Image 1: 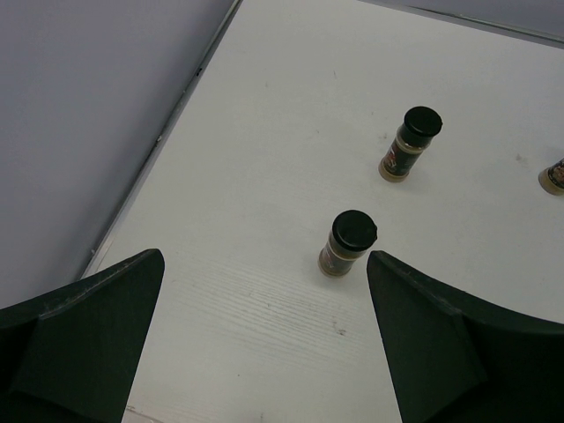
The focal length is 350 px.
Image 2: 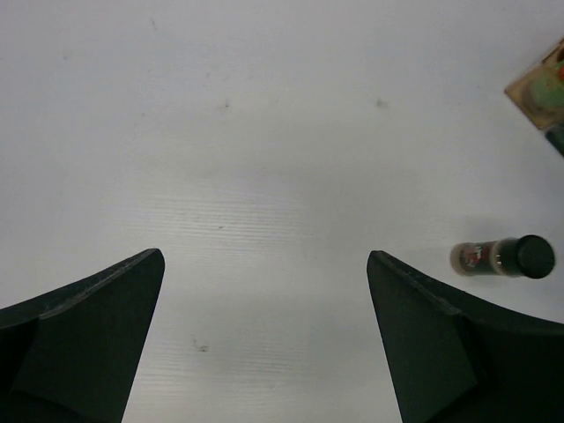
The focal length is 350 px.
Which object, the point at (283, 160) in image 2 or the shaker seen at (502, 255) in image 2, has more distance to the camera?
The point at (283, 160) in image 2.
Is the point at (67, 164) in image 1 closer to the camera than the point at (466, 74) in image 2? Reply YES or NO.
YES.
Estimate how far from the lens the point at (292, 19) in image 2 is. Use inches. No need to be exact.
17 in.
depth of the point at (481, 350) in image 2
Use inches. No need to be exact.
3 in.
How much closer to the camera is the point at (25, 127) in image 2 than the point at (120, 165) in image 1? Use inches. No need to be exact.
3 in.
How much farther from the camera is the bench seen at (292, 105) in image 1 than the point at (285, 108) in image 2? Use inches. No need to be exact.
3 in.
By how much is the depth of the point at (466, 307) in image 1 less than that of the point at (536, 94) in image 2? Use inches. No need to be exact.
14 in.
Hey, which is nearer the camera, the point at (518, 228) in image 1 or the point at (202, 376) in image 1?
The point at (202, 376) in image 1.
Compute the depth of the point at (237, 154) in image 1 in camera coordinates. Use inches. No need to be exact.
18 in.
